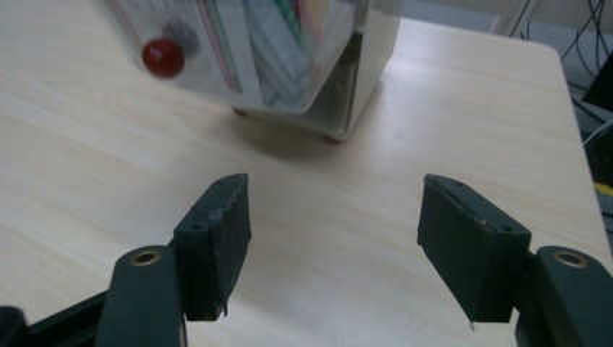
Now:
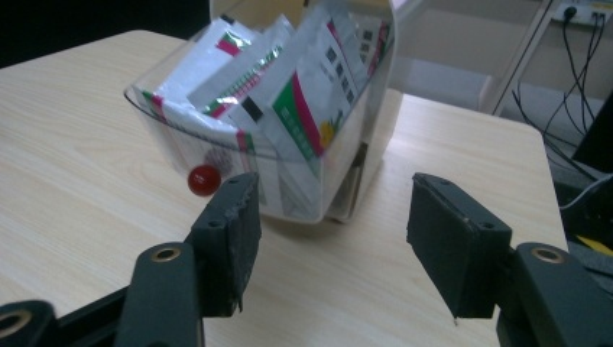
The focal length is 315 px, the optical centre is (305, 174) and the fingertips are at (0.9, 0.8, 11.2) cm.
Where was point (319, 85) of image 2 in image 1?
out of view
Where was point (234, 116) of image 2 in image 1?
out of view
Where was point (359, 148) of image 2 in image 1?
[352, 36]
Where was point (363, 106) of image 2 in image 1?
out of view
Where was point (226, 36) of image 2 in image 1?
out of view
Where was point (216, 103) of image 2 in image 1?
out of view
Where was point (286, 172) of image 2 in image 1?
[259, 31]
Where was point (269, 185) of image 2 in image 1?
[241, 59]
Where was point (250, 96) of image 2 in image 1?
out of view
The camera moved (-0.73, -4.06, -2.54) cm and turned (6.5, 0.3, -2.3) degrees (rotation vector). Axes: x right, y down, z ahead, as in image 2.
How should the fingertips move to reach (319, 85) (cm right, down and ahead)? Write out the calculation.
Same point in image 1: out of view, so can't triangulate
Depth by eye ≈ 15.0 cm
Right of the camera = (x - centre x) * depth / focal length = (319 - 305) * 15.0 / 315 = 0.7 cm
Down from the camera = (y - centre y) * depth / focal length = (85 - 174) * 15.0 / 315 = -4.2 cm
Offset = (right, down, depth) - fingertips = (0.7, -4.2, 15.0) - (0.9, 0.8, 11.2) = (-0.2, -5.0, 3.8) cm
Between the fingers? no
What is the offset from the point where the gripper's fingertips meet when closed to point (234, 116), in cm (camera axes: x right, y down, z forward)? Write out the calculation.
Same point in image 1: out of view, so can't triangulate
Depth by eye ≈ 14.7 cm
Right of the camera = (x - centre x) * depth / focal length = (234 - 305) * 14.7 / 315 = -3.3 cm
Down from the camera = (y - centre y) * depth / focal length = (116 - 174) * 14.7 / 315 = -2.7 cm
Offset = (right, down, depth) - fingertips = (-3.3, -2.7, 14.7) - (0.9, 0.8, 11.2) = (-4.2, -3.5, 3.5) cm
Between the fingers? no
